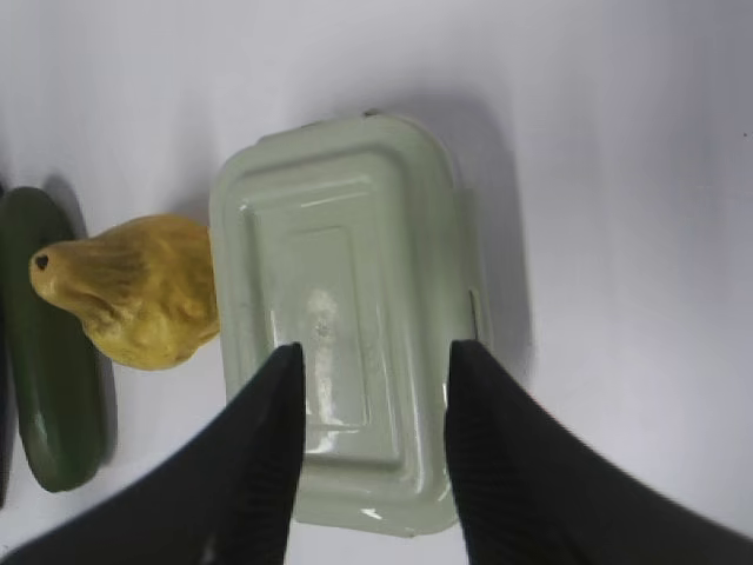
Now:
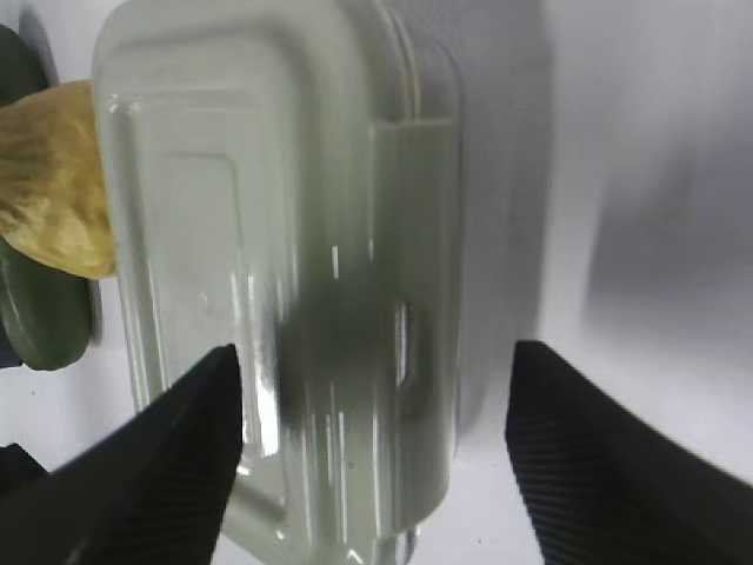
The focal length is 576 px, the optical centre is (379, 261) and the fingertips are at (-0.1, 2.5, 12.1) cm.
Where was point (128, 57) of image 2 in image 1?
[255, 177]
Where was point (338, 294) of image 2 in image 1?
[433, 295]
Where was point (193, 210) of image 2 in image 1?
[315, 263]
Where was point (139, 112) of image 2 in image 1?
[262, 210]
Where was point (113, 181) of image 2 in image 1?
[240, 260]
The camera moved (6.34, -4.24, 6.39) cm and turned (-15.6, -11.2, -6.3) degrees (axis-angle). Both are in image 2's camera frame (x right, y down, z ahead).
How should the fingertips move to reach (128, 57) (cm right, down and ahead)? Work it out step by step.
Match in image 1: (255, 177)
Lens distortion: small
With the camera's turn undone = (255, 177) rotated by (15.6, 11.2, 6.3) degrees = (384, 1)
Disparity in x = 384 - 128 = 256 px
Pixels from centre = 384 - 379 = 5 px
Depth = (focal length × move right - pixels from centre × move ahead) / disparity = (576 × 6.34 - 5 × 6.39) / 256 = (3651.84 - 31.95) / 256 = 3619.89 / 256 = 14.1 cm
Right of the camera = (x - centre x) × depth / focal length = (128 - 379) × 14.1 / 576 = -6.1 cm
Down from the camera = (y - centre y) × depth / focal length = (57 - 261) × 14.1 / 576 = -5.0 cm
From the fingertips = (right, down, depth) - fingertips = (-6.1, -5.0, 14.1) - (-0.1, 2.5, 12.1) = (-6.0, -7.5, 2.0) cm
Would the fingertips close on that exact spot? no
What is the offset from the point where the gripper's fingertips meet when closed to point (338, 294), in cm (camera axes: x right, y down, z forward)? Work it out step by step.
Match in image 1: (433, 295)
Lens distortion: small
With the camera's turn undone = (433, 295) rotated by (15.6, 11.2, 6.3) degrees = (558, 147)
Disparity in x = 558 - 338 = 220 px
Pixels from centre = 558 - 379 = 179 px
Depth = (focal length × move right - pixels from centre × move ahead) / disparity = (576 × 6.34 - 179 × 6.39) / 220 = (3651.84 - 1143.81) / 220 = 2508.03 / 220 = 11.4 cm
Right of the camera = (x - centre x) × depth / focal length = (338 - 379) × 11.4 / 576 = -0.8 cm
Down from the camera = (y - centre y) × depth / focal length = (294 - 261) × 11.4 / 576 = 0.7 cm
From the fingertips = (right, down, depth) - fingertips = (-0.8, 0.7, 11.4) - (-0.1, 2.5, 12.1) = (-0.7, -1.8, -0.7) cm
Would the fingertips close on that exact spot? no
